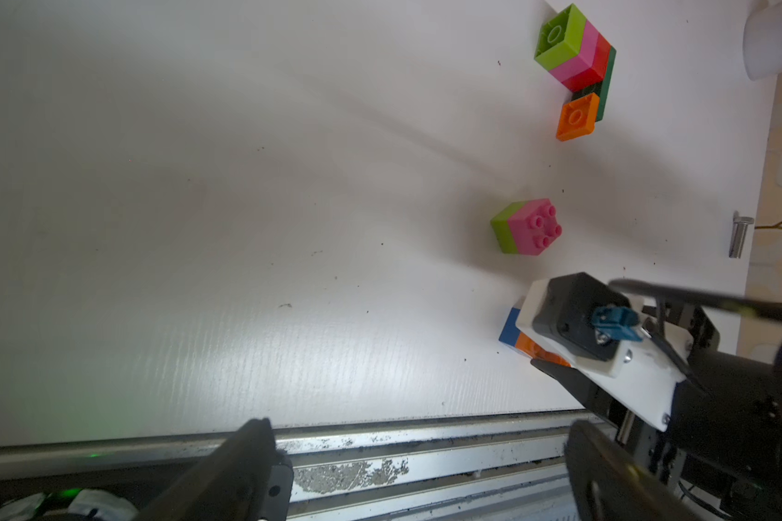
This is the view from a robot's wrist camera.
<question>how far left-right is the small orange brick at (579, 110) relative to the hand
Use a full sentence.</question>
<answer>The off-center distance of the small orange brick at (579, 110) from the gripper centerline is 15 centimeters right.</answer>
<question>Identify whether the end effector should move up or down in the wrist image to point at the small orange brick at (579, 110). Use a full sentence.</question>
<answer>Aiming the end effector at the small orange brick at (579, 110) requires, in the camera image, a move up.</answer>
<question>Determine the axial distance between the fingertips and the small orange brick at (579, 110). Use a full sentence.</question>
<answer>The approach depth from the fingertips to the small orange brick at (579, 110) is about 24 centimeters.</answer>
